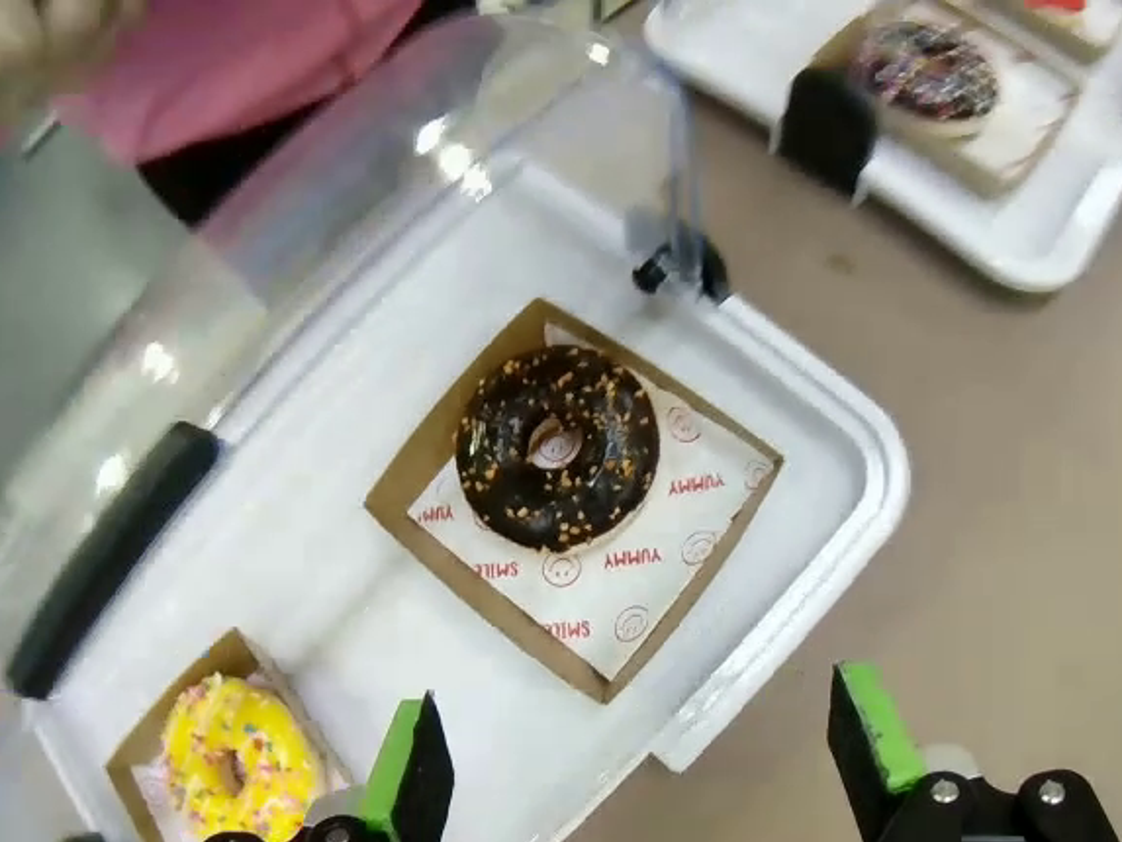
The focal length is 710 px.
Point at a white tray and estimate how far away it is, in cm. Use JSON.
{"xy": [275, 553], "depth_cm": 34.2}
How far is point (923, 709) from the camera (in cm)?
29.5
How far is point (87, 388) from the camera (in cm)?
17.0
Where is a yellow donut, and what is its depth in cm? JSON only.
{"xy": [239, 762], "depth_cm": 29.1}
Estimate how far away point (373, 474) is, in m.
0.35
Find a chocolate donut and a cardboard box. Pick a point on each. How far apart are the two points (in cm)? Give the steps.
Chocolate donut: pixel (549, 390), depth ≈ 30.6 cm
Cardboard box: pixel (427, 451), depth ≈ 32.7 cm
Offset in the image plane ≈ 6.5 cm
Depth offset = 32.7 − 30.6 = 2.1 cm
Distance = √(offset in the image plane² + depth offset²) = √(6.5² + 2.1²) = 6.8 cm
